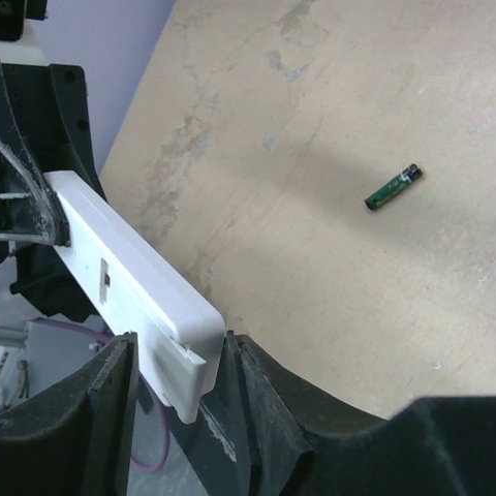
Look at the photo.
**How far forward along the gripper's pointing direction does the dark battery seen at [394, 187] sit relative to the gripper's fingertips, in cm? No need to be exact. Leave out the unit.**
17

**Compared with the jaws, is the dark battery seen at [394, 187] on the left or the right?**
right

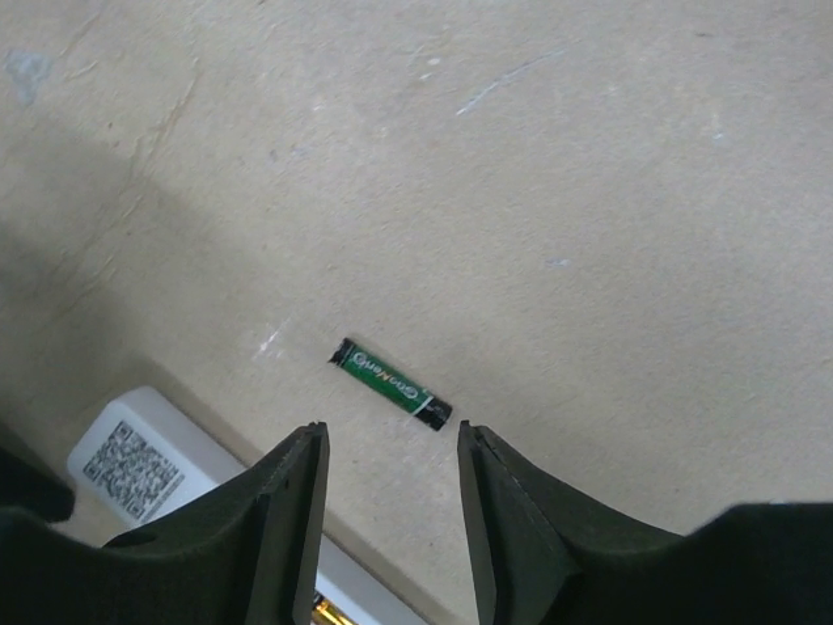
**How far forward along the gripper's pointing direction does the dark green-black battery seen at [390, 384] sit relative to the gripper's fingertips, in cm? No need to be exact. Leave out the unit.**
3

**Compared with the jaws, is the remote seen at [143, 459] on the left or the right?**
left

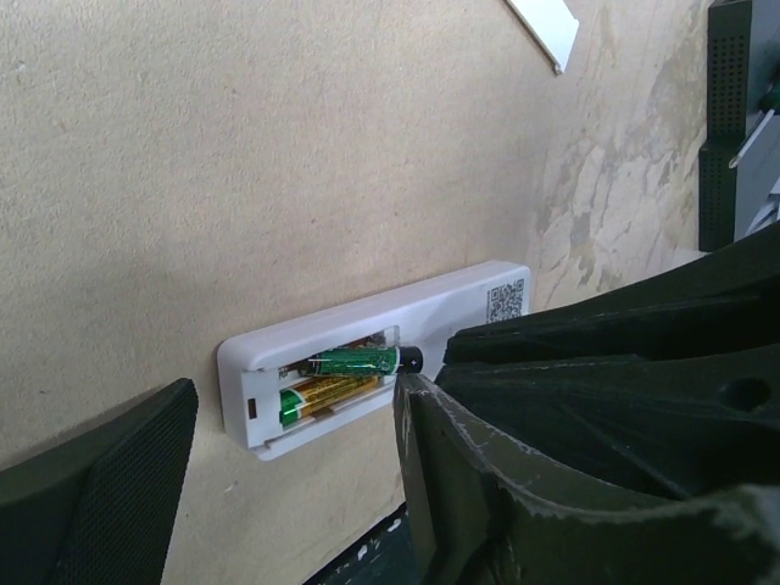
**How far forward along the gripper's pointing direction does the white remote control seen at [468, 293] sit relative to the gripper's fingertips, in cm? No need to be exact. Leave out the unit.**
6

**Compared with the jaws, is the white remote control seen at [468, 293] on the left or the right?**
right

